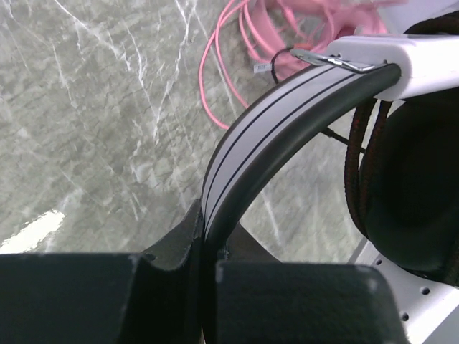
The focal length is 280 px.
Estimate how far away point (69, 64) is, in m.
0.29
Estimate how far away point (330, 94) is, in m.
0.08
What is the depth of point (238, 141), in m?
0.10
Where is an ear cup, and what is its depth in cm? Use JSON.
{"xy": [412, 218], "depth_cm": 13.3}
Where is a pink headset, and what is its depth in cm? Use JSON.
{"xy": [341, 19], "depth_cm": 40.4}
